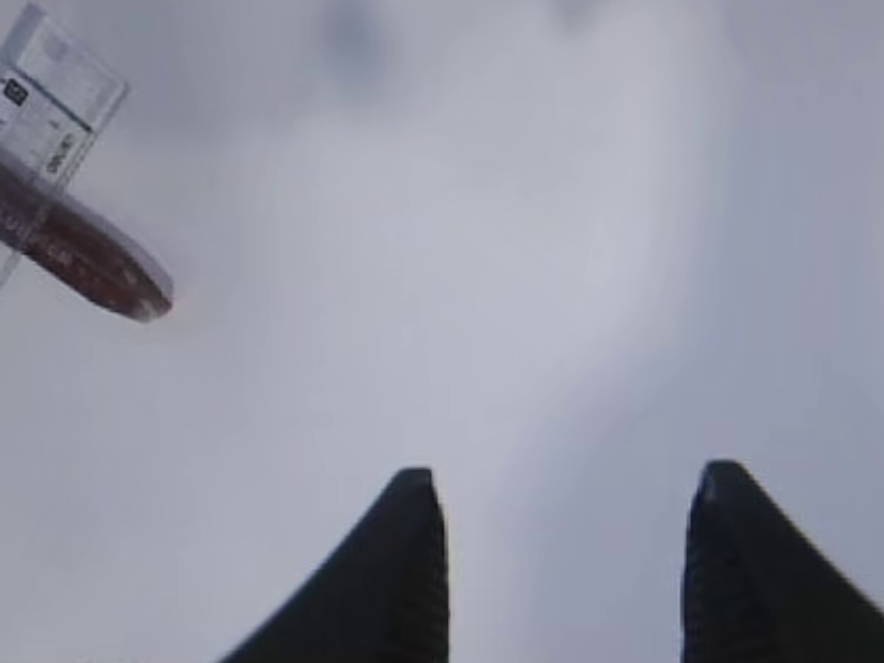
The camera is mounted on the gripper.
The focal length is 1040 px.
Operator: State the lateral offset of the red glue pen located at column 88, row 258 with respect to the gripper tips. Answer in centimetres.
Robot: 11.4 cm left.
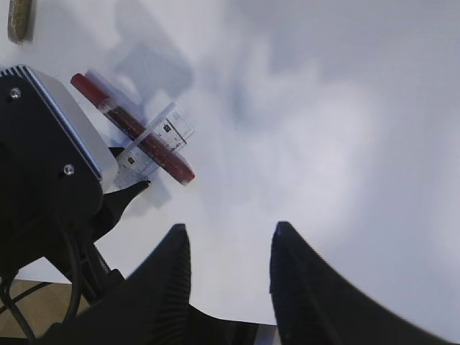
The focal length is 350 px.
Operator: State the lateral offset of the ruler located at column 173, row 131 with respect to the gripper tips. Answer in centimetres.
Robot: 4.1 cm left.
